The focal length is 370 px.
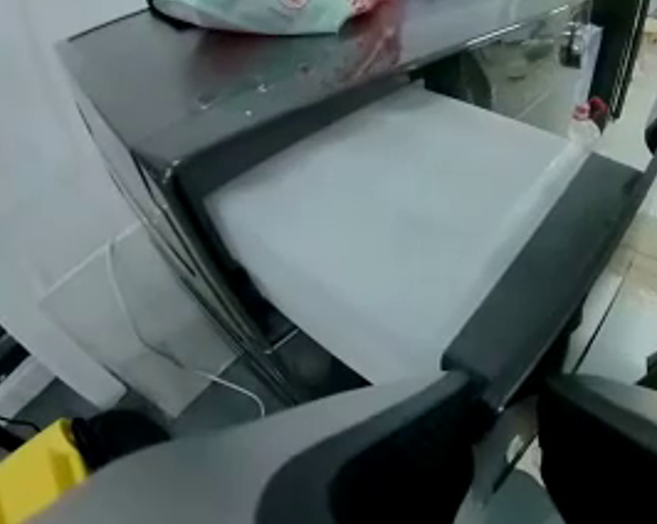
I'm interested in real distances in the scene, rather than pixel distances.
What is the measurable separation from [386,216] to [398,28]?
0.19m

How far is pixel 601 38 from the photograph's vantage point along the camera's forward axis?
4.763ft

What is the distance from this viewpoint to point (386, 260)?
158 mm

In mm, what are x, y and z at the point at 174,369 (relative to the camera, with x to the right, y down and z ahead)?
(-367, 250, 935)

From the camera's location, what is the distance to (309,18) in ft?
0.85

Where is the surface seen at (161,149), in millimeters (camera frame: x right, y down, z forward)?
(-80, -48, 178)

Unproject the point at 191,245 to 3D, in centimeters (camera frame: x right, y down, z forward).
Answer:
(-6.9, -0.7, 20.1)

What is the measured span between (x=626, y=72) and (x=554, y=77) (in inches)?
86.53

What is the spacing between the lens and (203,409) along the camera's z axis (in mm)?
1005

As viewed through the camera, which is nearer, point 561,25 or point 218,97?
point 218,97

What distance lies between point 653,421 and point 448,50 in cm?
24.2

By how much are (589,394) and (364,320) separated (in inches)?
3.56

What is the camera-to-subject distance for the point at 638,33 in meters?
1.41

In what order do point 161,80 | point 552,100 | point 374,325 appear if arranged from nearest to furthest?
point 374,325 → point 161,80 → point 552,100

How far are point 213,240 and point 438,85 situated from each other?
0.19 meters

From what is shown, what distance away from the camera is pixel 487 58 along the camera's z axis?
247 millimetres

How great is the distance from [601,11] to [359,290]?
2321mm

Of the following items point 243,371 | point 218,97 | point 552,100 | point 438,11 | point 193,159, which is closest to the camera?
point 193,159

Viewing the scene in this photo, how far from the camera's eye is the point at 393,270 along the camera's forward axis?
0.15 meters

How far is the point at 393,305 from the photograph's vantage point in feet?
0.49

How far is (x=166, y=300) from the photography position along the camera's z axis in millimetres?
843

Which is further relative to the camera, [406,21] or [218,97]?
[406,21]
